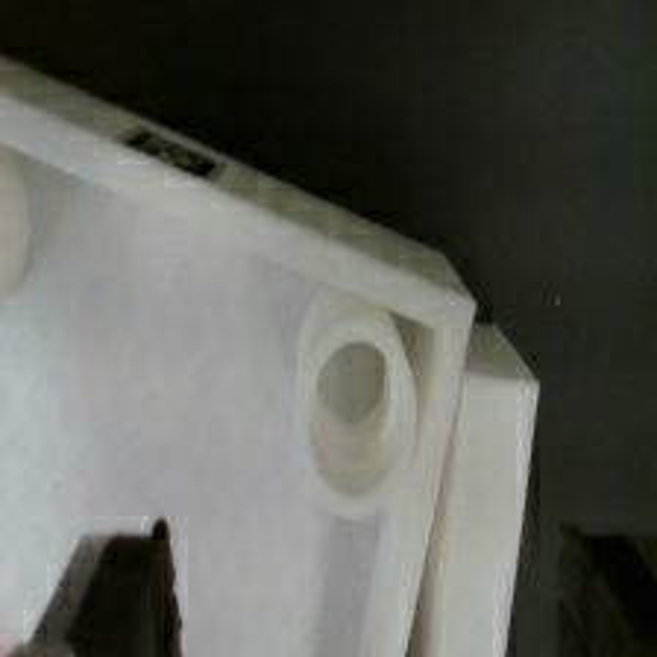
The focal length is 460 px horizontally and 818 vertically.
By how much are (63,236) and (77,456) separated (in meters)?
0.041

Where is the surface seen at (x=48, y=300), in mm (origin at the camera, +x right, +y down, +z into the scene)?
(-88, -4, 143)

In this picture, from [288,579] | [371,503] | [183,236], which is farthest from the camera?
[288,579]

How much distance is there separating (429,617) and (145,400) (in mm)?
98

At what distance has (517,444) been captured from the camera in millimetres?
126

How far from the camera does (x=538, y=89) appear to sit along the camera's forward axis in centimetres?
14.2

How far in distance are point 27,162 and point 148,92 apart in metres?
0.037

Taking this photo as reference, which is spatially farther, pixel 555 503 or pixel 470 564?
pixel 555 503

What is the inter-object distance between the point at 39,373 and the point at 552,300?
0.166 metres

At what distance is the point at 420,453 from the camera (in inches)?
4.71

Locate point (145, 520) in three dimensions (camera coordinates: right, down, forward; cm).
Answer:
(-6.4, 3.8, 15.7)

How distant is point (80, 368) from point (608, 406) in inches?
6.92

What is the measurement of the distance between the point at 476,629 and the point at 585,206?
0.082 metres

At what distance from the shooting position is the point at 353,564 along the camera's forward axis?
16.4 cm

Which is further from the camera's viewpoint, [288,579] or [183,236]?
[288,579]

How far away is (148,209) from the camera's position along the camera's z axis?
0.460ft

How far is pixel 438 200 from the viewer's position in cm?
14.6

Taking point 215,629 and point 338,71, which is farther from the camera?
point 215,629

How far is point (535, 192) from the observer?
0.483ft

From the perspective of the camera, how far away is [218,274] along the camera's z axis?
0.475 ft

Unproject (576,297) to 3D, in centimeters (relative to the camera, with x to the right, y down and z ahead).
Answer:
(8.0, -0.5, 15.4)

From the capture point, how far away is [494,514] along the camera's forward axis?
0.428ft

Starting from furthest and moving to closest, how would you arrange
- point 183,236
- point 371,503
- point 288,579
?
point 288,579
point 183,236
point 371,503
